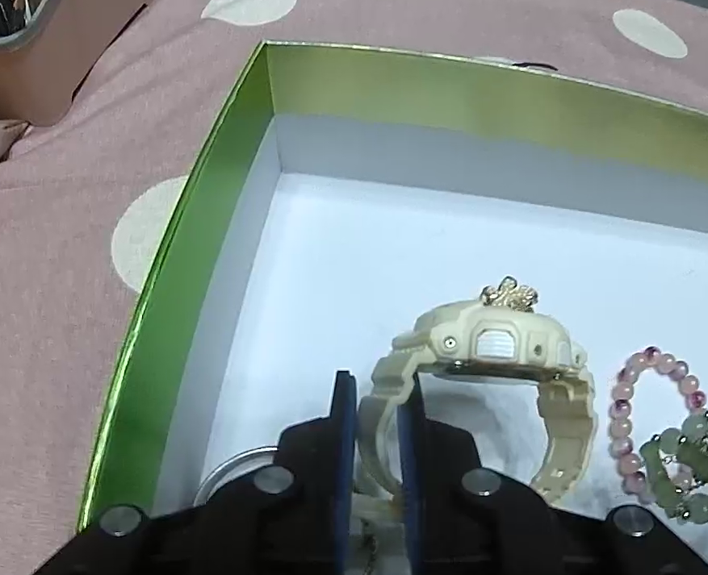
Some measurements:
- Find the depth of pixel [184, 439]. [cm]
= 13.8
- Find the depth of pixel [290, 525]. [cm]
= 7.4
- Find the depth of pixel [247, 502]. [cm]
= 7.5
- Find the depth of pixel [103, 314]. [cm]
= 18.8
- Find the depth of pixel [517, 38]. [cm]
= 29.2
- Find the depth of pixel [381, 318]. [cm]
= 18.8
